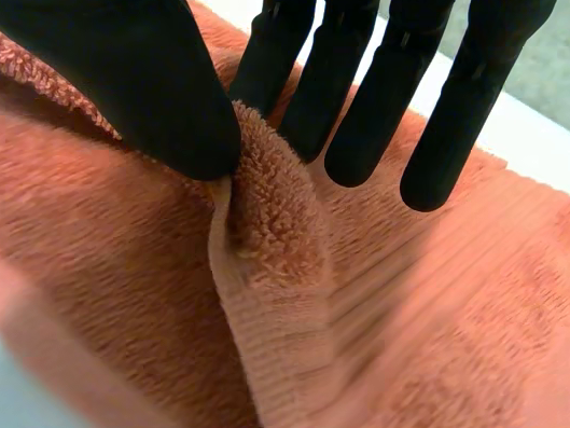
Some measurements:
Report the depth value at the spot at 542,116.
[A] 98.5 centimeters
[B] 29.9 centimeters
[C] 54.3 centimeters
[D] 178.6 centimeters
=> C
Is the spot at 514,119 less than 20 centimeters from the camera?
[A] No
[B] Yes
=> A
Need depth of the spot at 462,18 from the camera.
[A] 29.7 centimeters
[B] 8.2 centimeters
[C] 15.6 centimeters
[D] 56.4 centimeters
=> D
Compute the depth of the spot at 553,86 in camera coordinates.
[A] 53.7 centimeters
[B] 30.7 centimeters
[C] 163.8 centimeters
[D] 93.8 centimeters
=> A
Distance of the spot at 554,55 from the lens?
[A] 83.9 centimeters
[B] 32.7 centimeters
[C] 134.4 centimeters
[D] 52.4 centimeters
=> D
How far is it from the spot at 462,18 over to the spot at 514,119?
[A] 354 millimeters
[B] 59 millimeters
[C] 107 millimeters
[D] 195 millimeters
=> D
